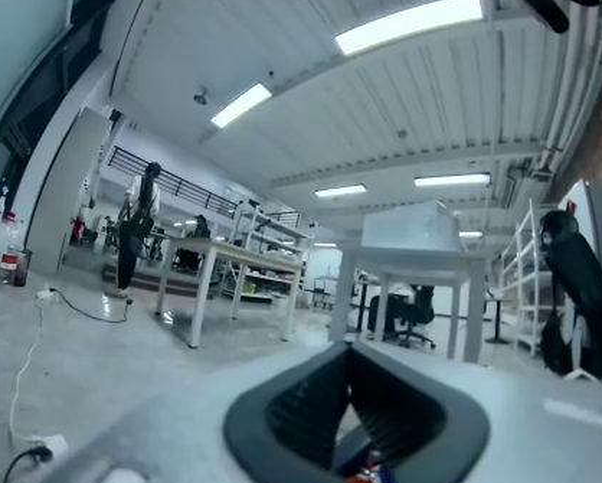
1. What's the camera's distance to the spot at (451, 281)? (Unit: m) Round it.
1.1
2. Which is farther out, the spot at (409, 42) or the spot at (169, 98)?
spot at (169, 98)
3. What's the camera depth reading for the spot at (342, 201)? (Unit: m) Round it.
4.9
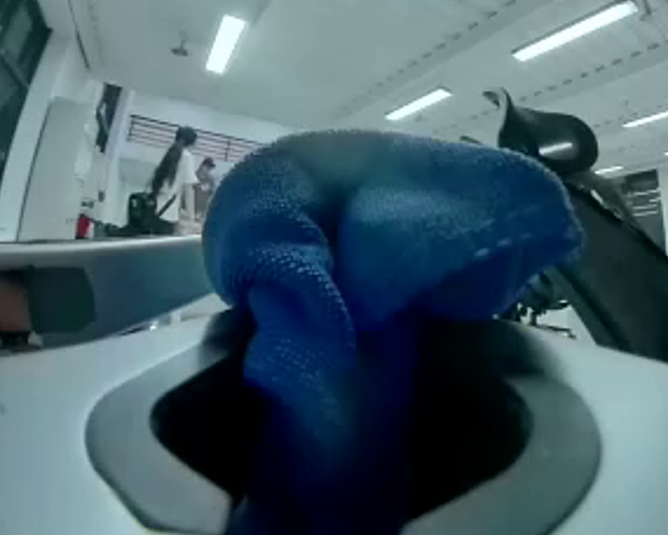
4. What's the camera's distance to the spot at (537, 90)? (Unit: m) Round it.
3.6
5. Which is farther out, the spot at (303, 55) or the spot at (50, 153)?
spot at (303, 55)
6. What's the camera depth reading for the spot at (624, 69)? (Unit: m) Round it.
2.7
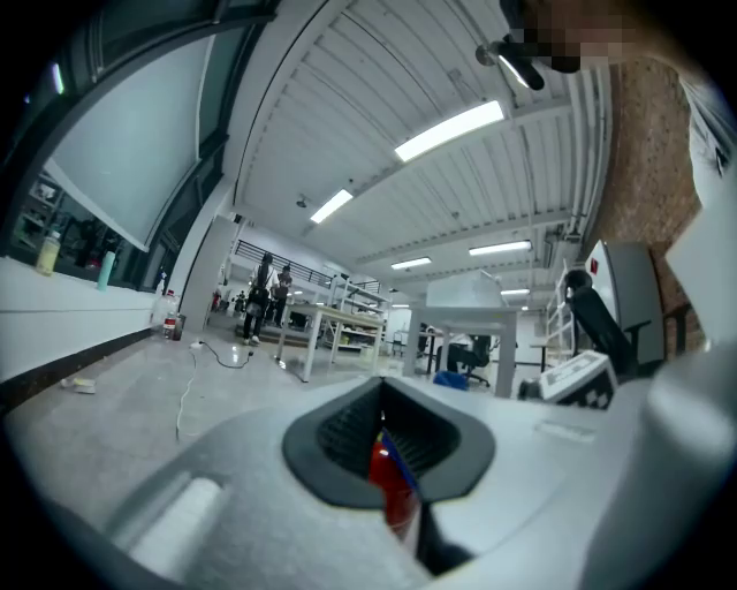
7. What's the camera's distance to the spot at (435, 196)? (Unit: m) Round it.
2.4
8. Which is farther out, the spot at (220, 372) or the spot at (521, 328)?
spot at (521, 328)
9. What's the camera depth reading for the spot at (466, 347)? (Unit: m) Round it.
2.3
